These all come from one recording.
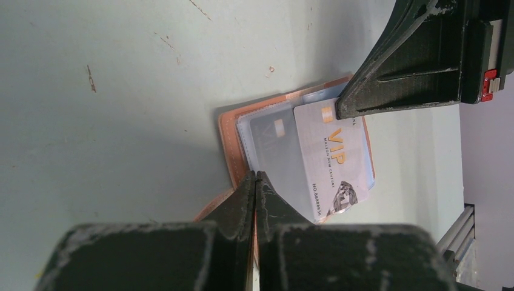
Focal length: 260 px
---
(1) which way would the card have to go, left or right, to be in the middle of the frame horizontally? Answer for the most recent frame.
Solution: Left
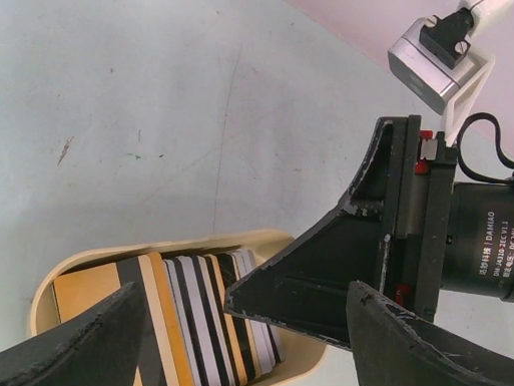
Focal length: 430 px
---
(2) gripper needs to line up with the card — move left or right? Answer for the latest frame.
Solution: Left
